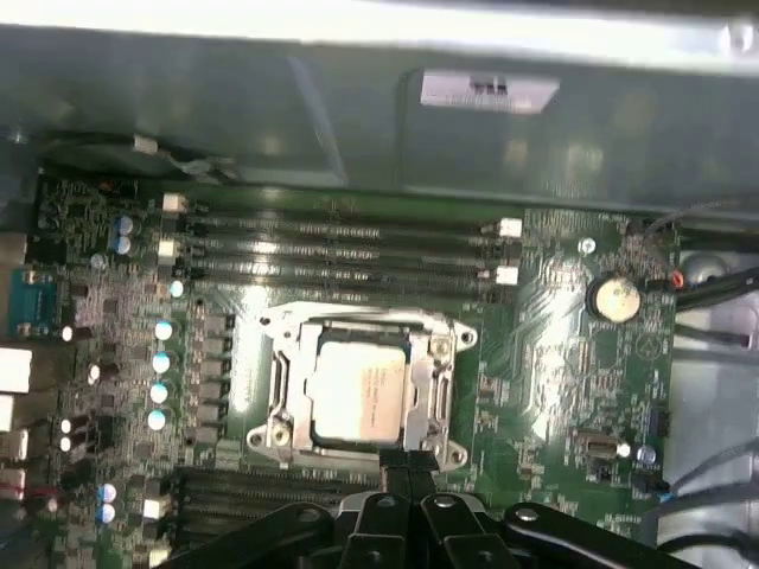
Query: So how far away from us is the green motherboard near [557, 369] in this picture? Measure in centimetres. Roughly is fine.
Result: About 22 centimetres.
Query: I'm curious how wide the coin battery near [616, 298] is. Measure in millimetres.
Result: I'd put it at 24 millimetres.
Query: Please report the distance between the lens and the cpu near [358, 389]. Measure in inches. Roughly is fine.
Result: Its depth is about 8 inches.
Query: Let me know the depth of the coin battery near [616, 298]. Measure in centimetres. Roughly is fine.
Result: Looks like 21 centimetres.
